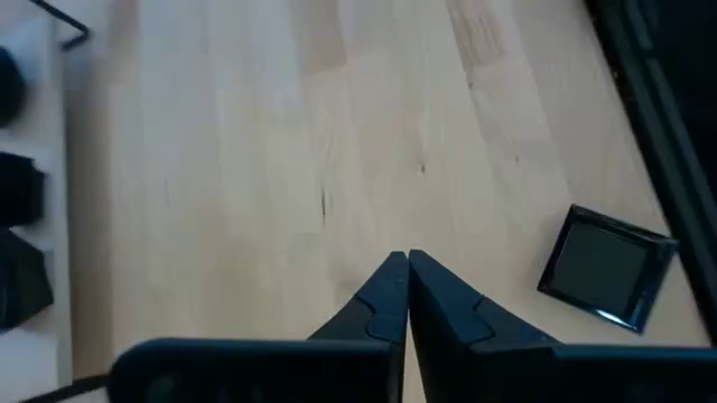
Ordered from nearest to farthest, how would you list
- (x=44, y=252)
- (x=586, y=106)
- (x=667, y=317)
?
1. (x=667, y=317)
2. (x=586, y=106)
3. (x=44, y=252)

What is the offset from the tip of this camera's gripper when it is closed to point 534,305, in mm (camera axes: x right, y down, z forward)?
(100, 44, 119)

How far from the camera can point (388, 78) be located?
0.986ft

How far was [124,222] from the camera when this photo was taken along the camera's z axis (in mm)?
342

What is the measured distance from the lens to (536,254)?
0.774 feet

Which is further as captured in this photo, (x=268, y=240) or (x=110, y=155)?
(x=110, y=155)

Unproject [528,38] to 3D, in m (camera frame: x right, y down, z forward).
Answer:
(0.128, -0.128, 0.276)

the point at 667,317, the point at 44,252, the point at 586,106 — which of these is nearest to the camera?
the point at 667,317

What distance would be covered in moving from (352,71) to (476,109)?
111 millimetres

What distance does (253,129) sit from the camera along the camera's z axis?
1.070 ft

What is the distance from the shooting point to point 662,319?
20.9 cm

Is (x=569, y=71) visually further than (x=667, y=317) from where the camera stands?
Yes

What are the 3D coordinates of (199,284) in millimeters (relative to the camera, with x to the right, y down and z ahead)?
(-135, 67, 300)

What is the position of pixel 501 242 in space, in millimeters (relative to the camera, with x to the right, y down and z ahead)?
(94, 25, 244)

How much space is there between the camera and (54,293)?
335mm

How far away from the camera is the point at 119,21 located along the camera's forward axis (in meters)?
0.41

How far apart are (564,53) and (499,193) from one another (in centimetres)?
11.8

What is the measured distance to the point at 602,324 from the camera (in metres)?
0.22

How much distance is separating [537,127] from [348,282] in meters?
0.18

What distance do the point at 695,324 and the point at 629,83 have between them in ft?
0.51

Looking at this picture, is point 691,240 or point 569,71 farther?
point 569,71

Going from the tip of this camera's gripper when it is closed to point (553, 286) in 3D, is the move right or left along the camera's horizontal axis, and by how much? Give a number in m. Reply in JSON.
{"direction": "right", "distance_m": 0.108}

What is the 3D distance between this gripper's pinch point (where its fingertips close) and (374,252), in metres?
0.16

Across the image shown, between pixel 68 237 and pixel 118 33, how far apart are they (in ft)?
0.76

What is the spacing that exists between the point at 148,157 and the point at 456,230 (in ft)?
0.99

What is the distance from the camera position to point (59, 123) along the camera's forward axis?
372 millimetres

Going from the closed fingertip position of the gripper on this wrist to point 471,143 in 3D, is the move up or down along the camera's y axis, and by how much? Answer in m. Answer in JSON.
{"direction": "up", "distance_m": 0.064}
